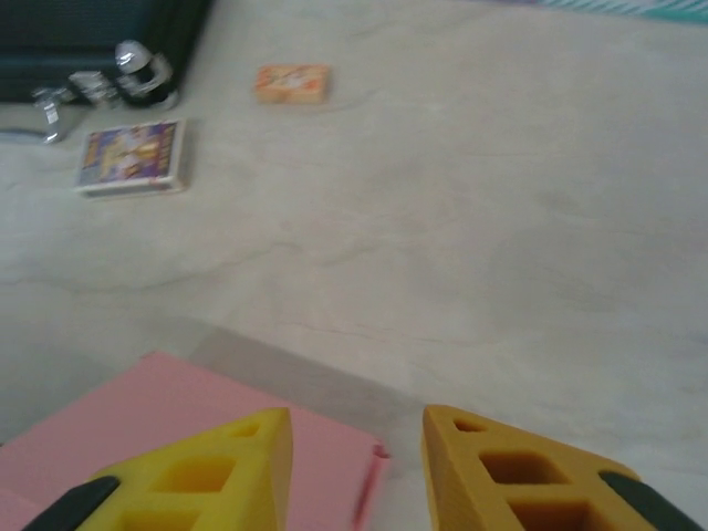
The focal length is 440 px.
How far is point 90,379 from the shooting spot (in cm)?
30.1

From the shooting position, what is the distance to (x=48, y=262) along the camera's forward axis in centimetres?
34.3

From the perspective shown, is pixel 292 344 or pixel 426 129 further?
pixel 426 129

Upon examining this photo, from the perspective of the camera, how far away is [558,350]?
0.868ft

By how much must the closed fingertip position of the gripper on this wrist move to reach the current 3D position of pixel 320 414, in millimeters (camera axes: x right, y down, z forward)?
(-19, 56, 177)

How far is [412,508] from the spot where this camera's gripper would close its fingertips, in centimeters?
18.6

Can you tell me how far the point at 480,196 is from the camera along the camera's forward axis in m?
0.310

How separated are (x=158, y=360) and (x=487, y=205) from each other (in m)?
0.243

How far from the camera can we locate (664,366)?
253mm

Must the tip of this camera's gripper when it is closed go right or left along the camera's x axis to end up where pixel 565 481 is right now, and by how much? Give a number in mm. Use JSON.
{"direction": "right", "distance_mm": 29}

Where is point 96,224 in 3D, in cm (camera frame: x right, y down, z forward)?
(-20.5, -3.5, 35.1)

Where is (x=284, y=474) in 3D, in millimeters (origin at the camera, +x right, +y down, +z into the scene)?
(-13, 42, 87)

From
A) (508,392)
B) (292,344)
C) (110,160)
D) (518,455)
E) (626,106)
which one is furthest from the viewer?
(110,160)

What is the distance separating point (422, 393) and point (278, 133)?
23.3 cm

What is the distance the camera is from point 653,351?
10.10 inches

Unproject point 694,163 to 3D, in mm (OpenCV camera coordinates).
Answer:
(238, -72, 297)

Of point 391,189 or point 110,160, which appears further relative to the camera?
point 110,160

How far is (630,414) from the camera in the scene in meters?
0.246

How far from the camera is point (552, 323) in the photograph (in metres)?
0.271

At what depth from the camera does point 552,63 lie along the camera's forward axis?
34.5cm

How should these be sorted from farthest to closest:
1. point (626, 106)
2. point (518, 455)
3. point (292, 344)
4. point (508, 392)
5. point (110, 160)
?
point (110, 160) > point (626, 106) > point (292, 344) > point (508, 392) > point (518, 455)

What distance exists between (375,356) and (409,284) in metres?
0.054

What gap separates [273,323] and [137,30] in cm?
25.1

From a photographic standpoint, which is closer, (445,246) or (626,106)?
(445,246)

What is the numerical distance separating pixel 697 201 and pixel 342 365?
259 millimetres

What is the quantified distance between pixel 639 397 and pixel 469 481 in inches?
9.63

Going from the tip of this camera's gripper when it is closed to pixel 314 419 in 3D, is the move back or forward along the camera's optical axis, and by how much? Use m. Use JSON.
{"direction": "forward", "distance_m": 0.157}
